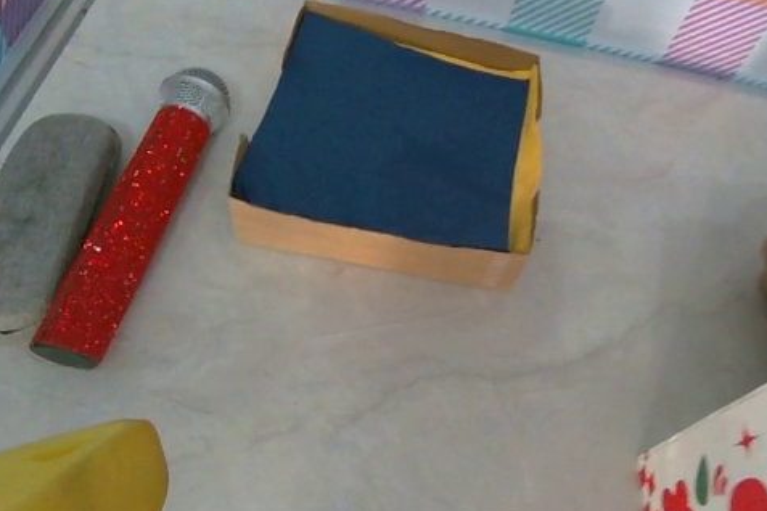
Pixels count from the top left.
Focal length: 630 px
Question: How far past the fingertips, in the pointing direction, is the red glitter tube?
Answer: ~29.4 centimeters

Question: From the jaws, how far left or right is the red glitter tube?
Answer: Left 22.4 centimeters

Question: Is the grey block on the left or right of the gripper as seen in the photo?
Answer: Left

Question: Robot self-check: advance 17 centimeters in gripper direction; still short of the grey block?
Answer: Yes

